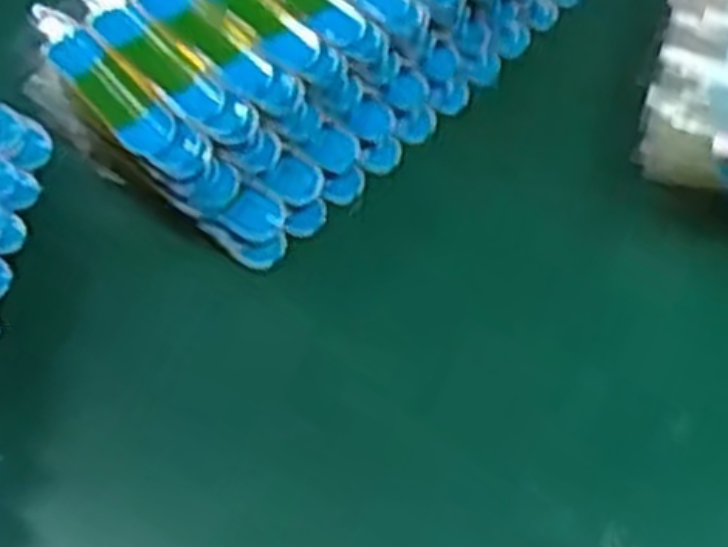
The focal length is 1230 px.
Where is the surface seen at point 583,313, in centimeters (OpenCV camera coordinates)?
(6.2, 1.1, 34.1)

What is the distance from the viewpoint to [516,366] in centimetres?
33.4

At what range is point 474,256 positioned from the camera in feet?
1.170

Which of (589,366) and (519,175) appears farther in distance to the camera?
(519,175)

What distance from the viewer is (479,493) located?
30.9 centimetres

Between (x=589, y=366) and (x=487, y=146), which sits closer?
(x=589, y=366)

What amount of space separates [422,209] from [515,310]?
43 millimetres

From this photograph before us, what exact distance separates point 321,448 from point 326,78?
0.349 feet

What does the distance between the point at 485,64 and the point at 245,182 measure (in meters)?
0.091

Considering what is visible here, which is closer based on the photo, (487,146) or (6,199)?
(6,199)

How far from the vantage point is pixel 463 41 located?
381 millimetres

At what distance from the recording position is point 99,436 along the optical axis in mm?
328

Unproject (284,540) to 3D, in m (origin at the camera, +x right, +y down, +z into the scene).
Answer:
(-0.019, 0.065, 0.301)

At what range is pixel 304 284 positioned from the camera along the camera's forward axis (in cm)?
35.0

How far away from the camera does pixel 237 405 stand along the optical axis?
32.6cm

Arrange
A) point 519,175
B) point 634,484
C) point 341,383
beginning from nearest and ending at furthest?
point 634,484
point 341,383
point 519,175

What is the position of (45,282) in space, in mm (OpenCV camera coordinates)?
(-83, 3, 336)

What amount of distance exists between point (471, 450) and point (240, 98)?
0.377 ft

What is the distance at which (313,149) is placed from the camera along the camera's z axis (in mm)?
354

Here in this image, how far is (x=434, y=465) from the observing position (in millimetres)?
314

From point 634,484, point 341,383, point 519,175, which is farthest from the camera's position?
point 519,175

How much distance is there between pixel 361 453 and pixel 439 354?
0.038m

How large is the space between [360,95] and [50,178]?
0.089 m
